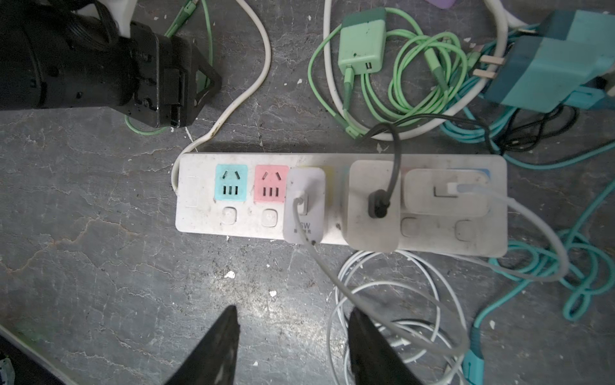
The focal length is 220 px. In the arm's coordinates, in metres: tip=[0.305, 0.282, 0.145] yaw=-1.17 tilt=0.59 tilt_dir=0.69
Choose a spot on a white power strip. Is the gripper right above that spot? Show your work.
White power strip: pixel (335, 236)
Going straight down, the gripper lands at: (316, 257)
Gap right in the picture ≈ 0.020 m
Gap up in the picture ≈ 0.024 m
Picture right, in the arm's axes = (cos(yaw), sin(yaw)) = (cos(-1.17), sin(-1.17)) = (0.390, -0.921)
Picture up, in the arm's axes = (-sin(yaw), cos(yaw)) = (0.921, 0.390)
Move = gap right · picture right + gap up · picture up = 0.020 · (0.390, -0.921) + 0.024 · (0.921, 0.390) = (0.030, -0.009) m
Goal = tip + move = (0.305, 0.282) + (0.030, -0.009) = (0.335, 0.273) m
Length of the move = √(0.030² + (-0.009)²) = 0.031 m
Lined up (within 0.02 m)? 0.031 ≥ 0.02, so no
